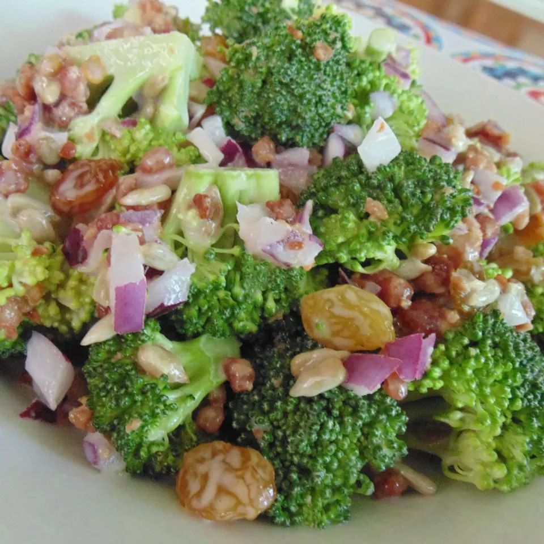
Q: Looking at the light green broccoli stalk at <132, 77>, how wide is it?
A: 1.8 centimeters.
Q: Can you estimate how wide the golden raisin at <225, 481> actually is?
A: 1.1 centimeters.
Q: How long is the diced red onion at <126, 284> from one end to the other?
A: 1.4 centimeters.
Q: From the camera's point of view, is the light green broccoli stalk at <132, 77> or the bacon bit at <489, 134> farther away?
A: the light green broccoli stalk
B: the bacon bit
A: B
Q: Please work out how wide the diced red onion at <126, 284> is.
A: 0.5 centimeters.
